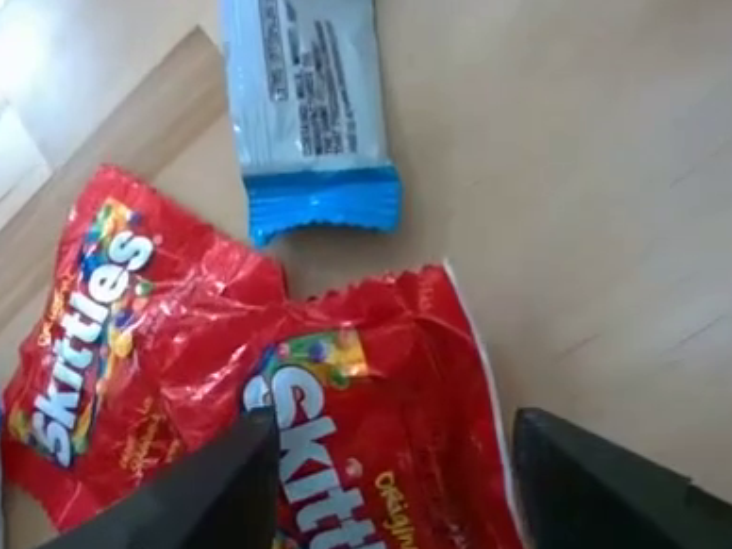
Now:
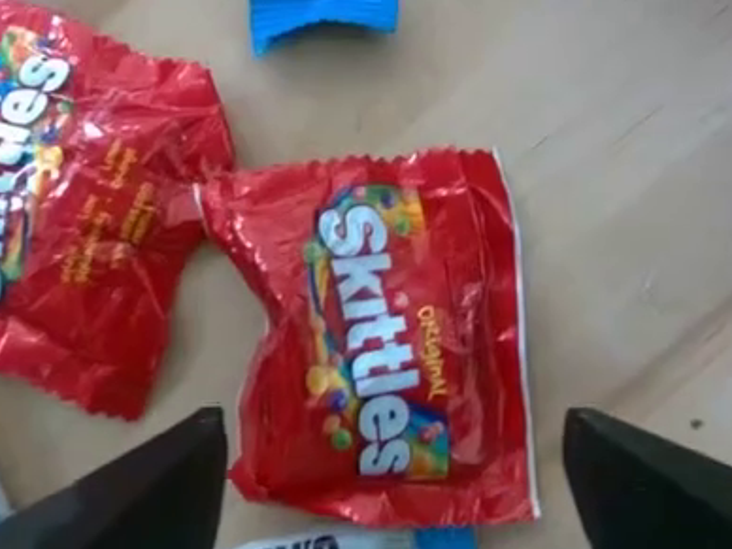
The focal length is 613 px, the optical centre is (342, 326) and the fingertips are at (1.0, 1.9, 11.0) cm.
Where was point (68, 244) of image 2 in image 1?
[127, 434]
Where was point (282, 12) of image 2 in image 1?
[277, 209]
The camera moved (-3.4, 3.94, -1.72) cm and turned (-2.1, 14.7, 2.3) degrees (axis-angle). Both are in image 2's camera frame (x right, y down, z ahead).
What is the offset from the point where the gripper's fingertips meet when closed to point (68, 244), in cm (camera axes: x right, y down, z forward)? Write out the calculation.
Match in image 1: (127, 434)
Lens distortion: small
Without the rotation = (127, 434) rotated by (2.1, -14.7, -2.3) degrees = (-65, 437)
Parallax in y = 437 − 244 = 193 px
Pixels from centre = 437 − 326 = 111 px
Depth = (focal length × move down − pixels from centre × move ahead) / parallax = (613 × 3.94 − 111 × (-1.72)) / 193 = (2415.22 − (-190.92)) / 193 = 2606.14 / 193 = 13.5 cm
Right of the camera = (x − centre x) × depth / focal length = (68 − 342) × 13.5 / 613 = -6.0 cm
Down from the camera = (y − centre y) × depth / focal length = (244 − 326) × 13.5 / 613 = -1.8 cm
From the fingertips = (right, down, depth) − fingertips = (-6.0, -1.8, 13.5) − (1.0, 1.9, 11.0) = (-7.0, -3.7, 2.5) cm
Between the fingers? no
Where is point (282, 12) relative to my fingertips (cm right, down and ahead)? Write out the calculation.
Match in image 1: (277, 209)
Lens distortion: small
Without the rotation = (277, 209) rotated by (2.1, -14.7, -2.3) degrees = (103, 183)
Parallax in x = 103 − 282 = -179 px
Pixels from centre = 103 − 342 = -239 px
Depth = (focal length × move right − pixels from centre × move ahead) / parallax = (613 × (-3.4) − (-239) × (-1.72)) / (-179) = (-2084.2 − 411.08) / (-179) = -2495.28 / (-179) = 13.9 cm
Right of the camera = (x − centre x) × depth / focal length = (282 − 342) × 13.9 / 613 = -1.4 cm
Down from the camera = (y − centre y) × depth / focal length = (12 − 326) × 13.9 / 613 = -7.1 cm
From the fingertips = (right, down, depth) − fingertips = (-1.4, -7.1, 13.9) − (1.0, 1.9, 11.0) = (-2.4, -9.0, 2.9) cm
Between the fingers? no
